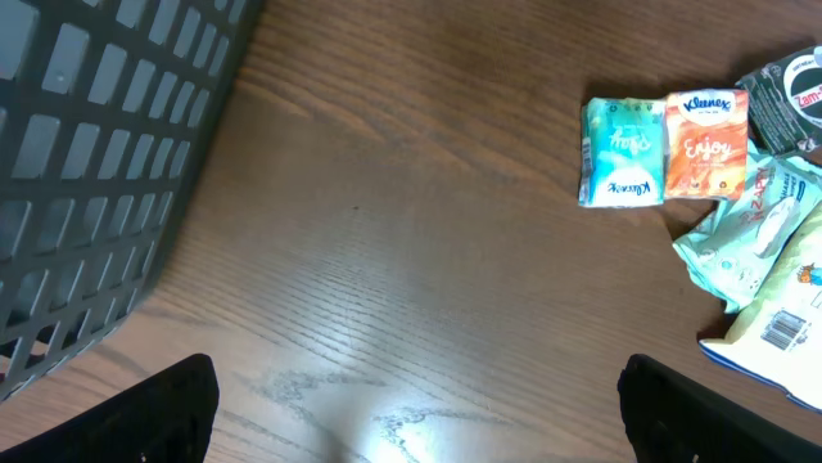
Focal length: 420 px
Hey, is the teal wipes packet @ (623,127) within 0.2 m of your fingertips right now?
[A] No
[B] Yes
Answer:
[A]
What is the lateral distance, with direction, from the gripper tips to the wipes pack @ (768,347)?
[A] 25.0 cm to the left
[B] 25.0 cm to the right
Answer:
[B]
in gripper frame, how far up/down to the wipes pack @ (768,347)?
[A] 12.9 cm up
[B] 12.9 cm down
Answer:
[B]
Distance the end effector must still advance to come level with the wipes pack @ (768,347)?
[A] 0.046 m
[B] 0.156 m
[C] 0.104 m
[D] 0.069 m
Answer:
[B]
